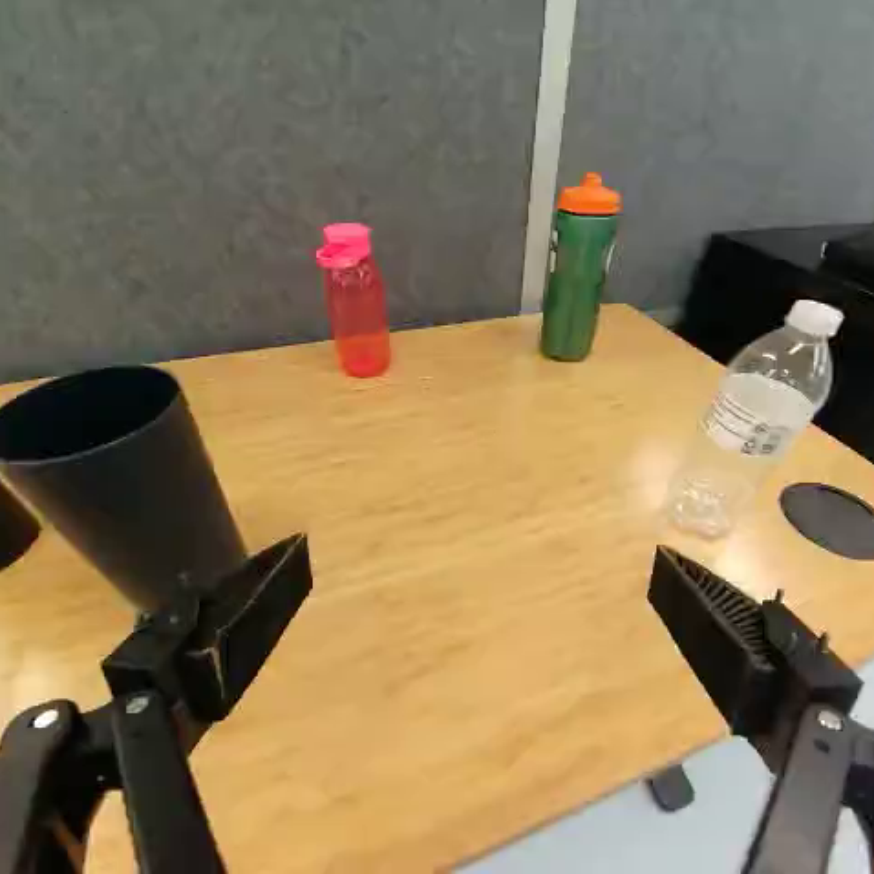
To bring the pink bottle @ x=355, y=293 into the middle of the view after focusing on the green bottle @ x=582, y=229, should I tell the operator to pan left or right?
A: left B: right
A: left
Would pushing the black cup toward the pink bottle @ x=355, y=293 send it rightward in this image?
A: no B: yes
B: yes
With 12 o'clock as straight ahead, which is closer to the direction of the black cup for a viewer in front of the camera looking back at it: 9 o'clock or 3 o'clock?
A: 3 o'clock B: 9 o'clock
A: 3 o'clock
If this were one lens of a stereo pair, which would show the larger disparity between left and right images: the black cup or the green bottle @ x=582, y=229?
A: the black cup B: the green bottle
A: the black cup
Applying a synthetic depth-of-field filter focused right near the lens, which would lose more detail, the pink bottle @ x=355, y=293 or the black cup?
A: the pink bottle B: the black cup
A: the pink bottle
